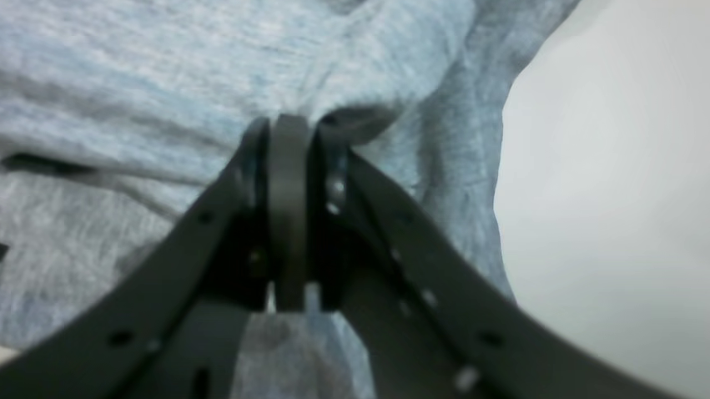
Input: Is the spot at (657, 5) more in the foreground than the spot at (460, 280)? Reply YES or NO.
Output: NO
